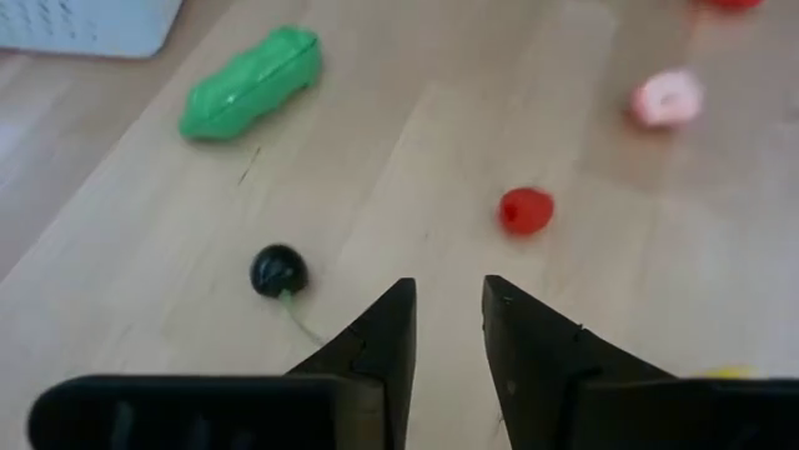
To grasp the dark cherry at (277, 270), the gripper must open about 0.9 inches.
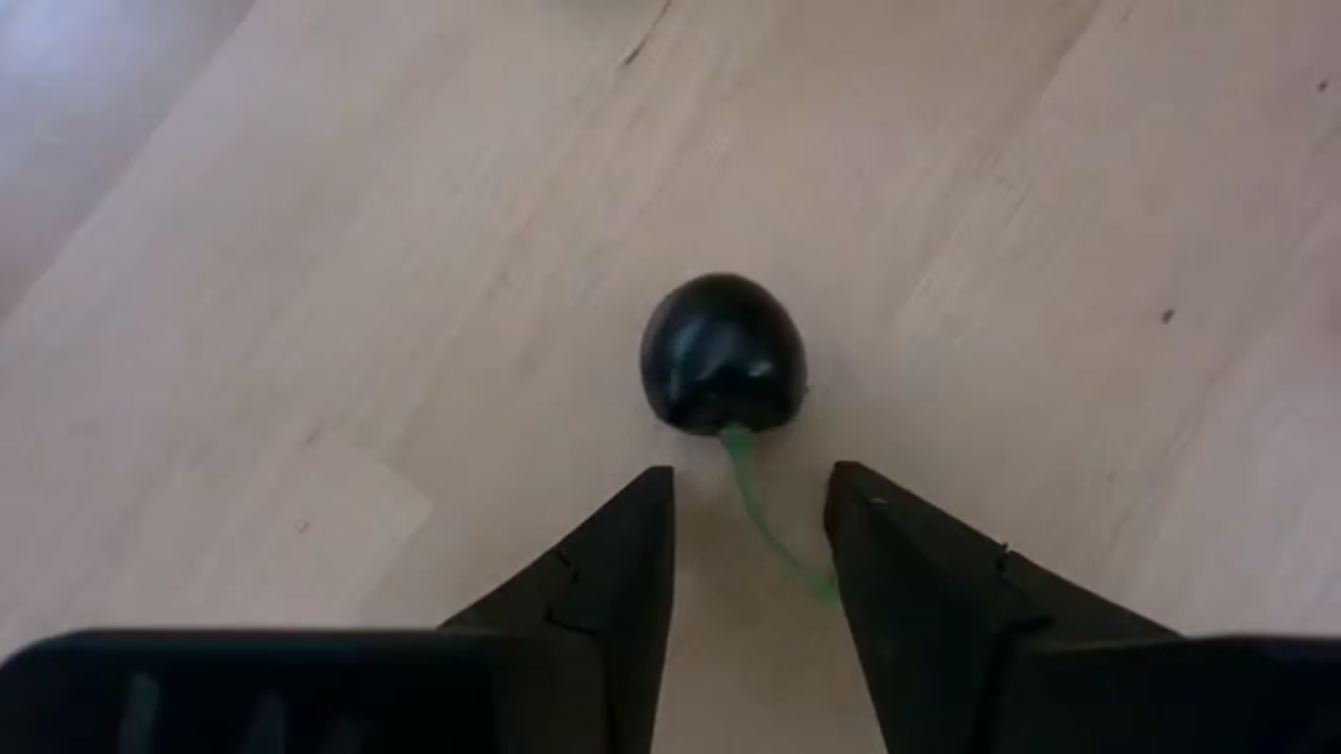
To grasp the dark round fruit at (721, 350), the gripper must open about 0.9 inches.
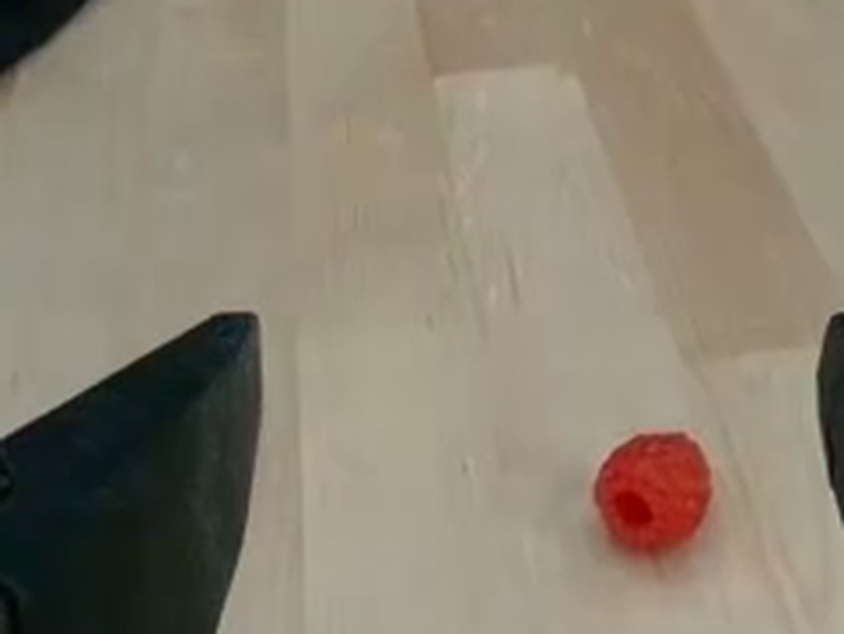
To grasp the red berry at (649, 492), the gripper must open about 1.0 inches.
